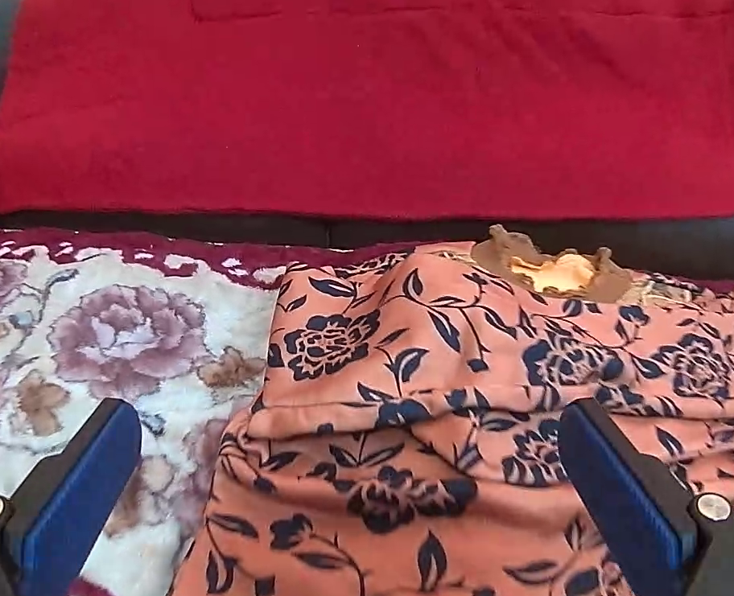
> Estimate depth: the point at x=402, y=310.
Roughly 0.336 m from the viewpoint.
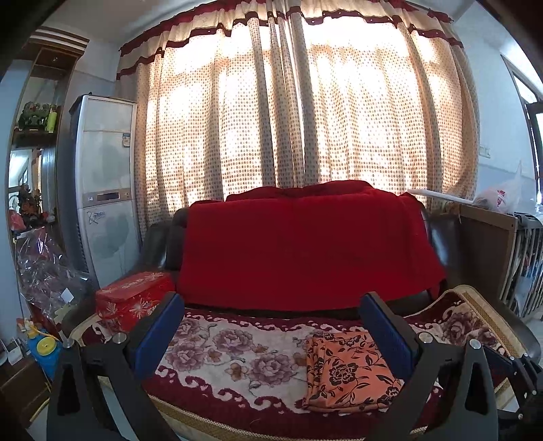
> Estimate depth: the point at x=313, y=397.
Roughly 0.336 m from the viewpoint.
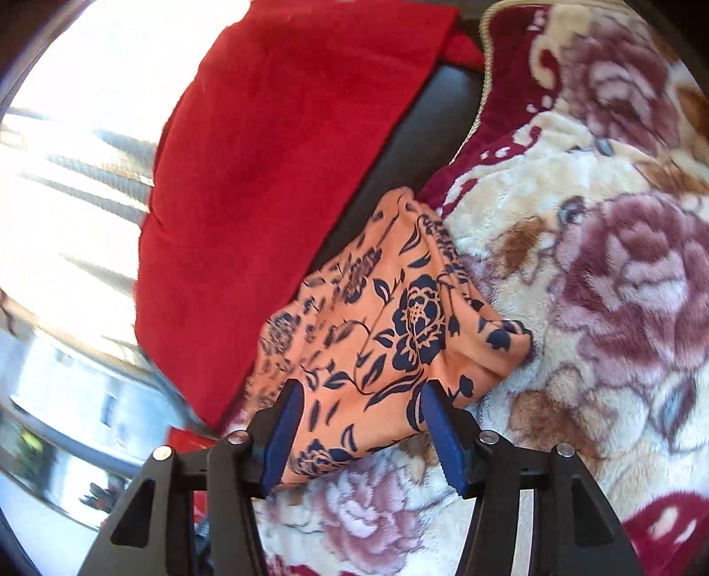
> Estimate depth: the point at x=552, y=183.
Roughly 0.166 m from the viewpoint.
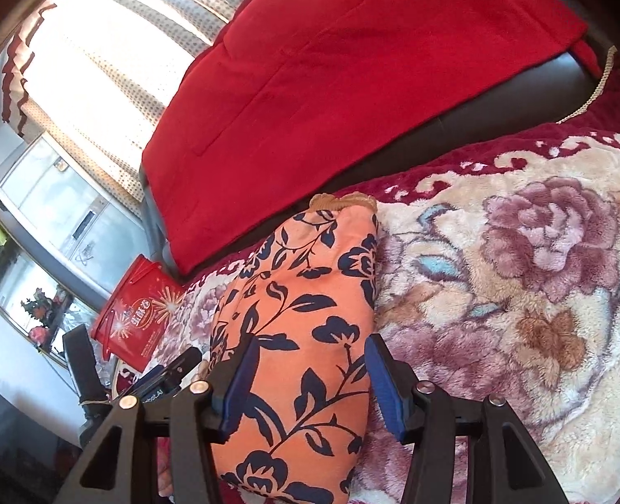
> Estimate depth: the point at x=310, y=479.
Roughly 0.097 m from the viewpoint.
